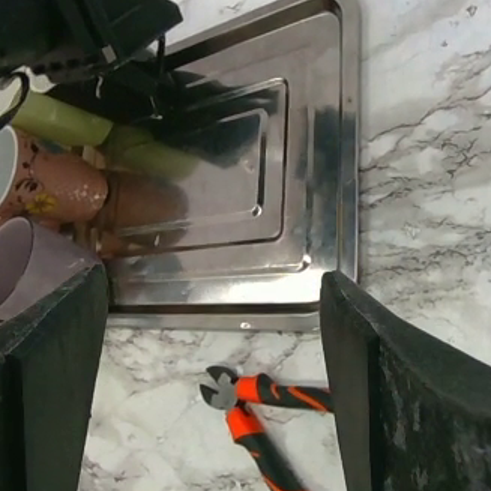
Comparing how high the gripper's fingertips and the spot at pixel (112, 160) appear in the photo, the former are lower.
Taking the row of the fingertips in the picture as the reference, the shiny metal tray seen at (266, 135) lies above it.
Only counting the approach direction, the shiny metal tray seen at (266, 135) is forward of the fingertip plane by 25.9 cm.
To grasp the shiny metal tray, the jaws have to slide right.
